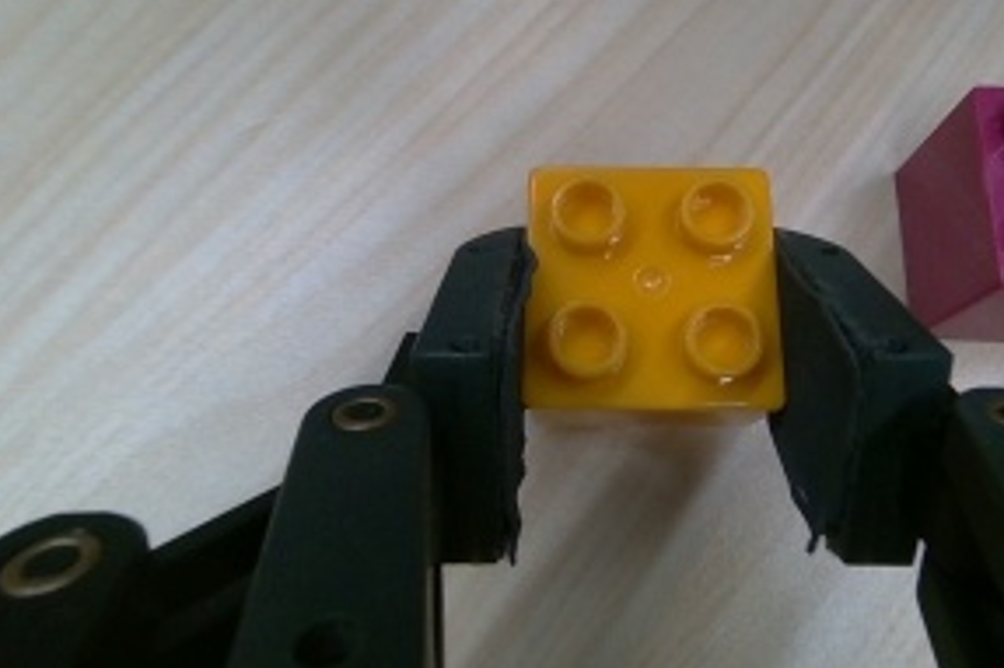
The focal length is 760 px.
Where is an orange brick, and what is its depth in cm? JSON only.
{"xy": [652, 295], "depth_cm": 9.2}
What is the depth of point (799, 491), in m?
0.086
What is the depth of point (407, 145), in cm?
14.0
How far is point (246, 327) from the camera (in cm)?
12.8
